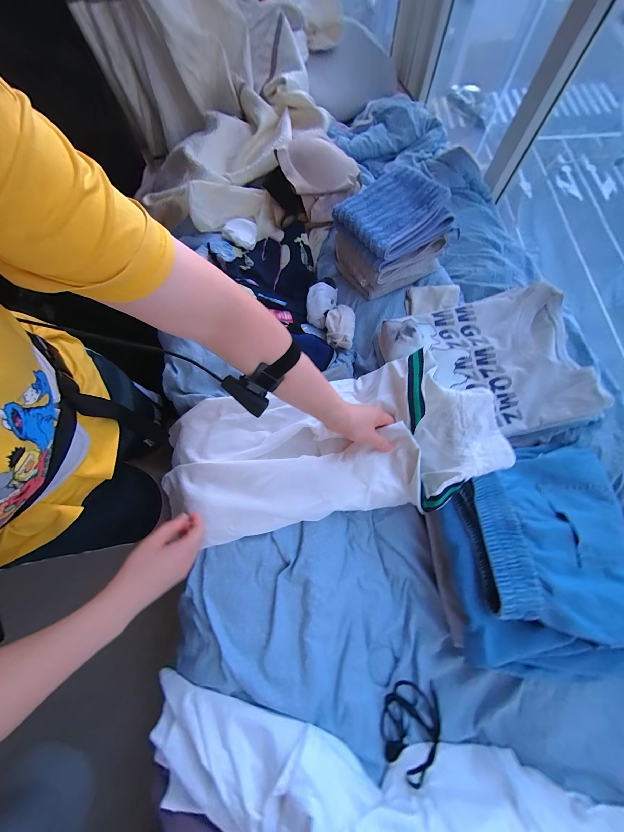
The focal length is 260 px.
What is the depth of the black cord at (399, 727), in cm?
37.7
